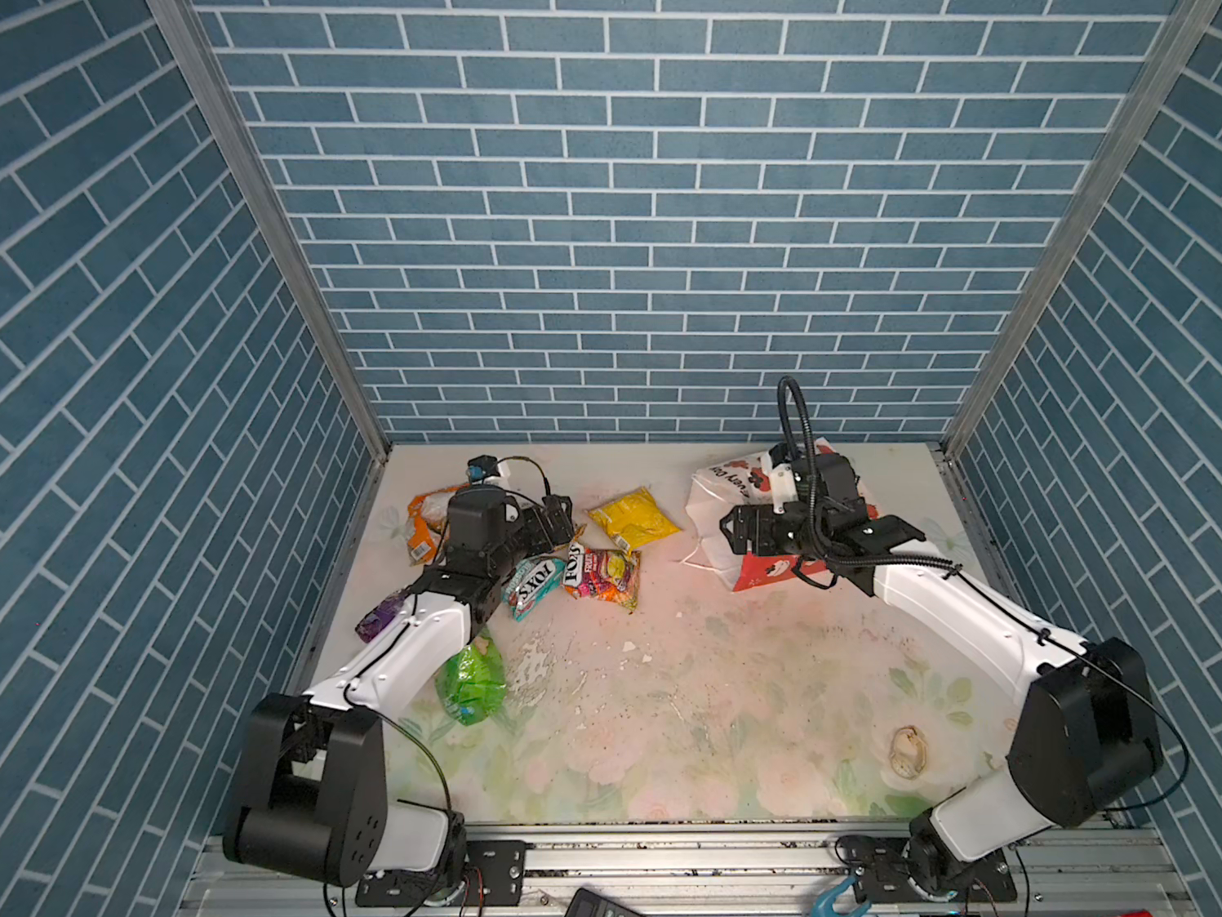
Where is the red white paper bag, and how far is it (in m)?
(720, 485), 0.981 m
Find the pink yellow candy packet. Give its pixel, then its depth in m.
(612, 574), 0.971 m
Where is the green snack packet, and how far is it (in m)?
(529, 581), 0.979 m
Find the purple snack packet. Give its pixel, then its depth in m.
(375, 620), 0.928 m
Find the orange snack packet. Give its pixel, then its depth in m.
(434, 505), 1.074 m
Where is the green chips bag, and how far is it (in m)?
(477, 674), 0.805 m
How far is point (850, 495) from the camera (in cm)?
67.2
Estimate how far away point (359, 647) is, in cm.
94.1
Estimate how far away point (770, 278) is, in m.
0.998
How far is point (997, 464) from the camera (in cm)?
114.6
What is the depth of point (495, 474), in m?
0.790
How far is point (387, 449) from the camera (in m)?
1.284
